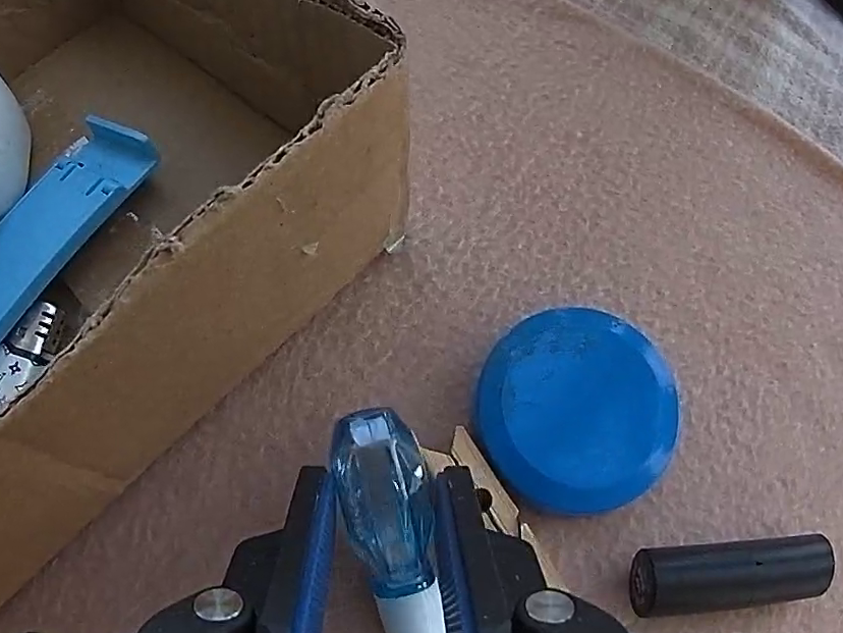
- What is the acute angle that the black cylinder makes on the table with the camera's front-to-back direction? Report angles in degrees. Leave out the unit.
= 87
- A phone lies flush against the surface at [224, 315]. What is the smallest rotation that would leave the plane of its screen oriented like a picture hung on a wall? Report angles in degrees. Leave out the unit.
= 2
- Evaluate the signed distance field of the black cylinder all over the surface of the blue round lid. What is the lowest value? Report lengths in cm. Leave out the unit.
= 1.2
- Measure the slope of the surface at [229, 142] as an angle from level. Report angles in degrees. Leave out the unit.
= 1
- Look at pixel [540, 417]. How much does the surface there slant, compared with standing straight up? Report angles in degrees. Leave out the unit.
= 89
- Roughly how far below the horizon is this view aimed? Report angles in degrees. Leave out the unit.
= 65
